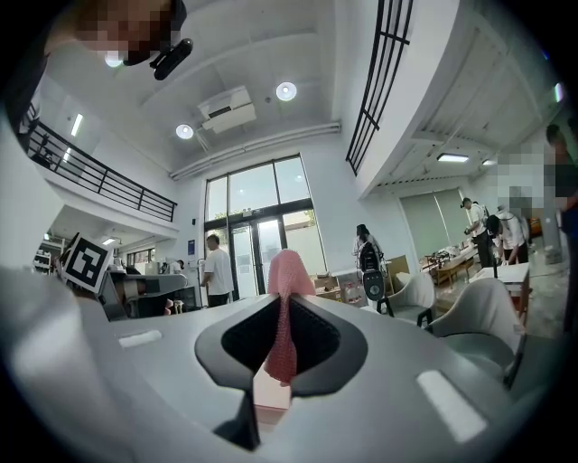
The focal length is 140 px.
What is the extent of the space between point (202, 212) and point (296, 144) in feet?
12.036

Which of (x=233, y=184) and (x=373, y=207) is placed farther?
(x=233, y=184)

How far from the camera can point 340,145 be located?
3.582m

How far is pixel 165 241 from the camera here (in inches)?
152.62

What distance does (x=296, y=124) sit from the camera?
3.764 meters

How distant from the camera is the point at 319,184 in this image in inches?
135.52

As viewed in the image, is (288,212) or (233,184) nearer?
(288,212)

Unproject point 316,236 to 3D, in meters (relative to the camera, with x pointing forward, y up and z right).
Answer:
(3.390, -0.223, 0.747)

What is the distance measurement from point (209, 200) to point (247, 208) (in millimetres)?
1546

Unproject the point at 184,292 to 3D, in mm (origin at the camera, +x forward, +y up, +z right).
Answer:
(3236, -1897, -2979)

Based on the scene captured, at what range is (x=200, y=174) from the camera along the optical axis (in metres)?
4.259

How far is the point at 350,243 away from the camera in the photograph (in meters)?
2.937

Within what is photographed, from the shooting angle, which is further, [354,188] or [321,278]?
[354,188]

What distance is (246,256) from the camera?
11.739 feet

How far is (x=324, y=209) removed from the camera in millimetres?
3257

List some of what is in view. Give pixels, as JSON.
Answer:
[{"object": "pink cloth", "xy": [284, 303]}]

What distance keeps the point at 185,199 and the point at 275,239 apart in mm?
3543

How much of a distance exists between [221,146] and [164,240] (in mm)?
3851
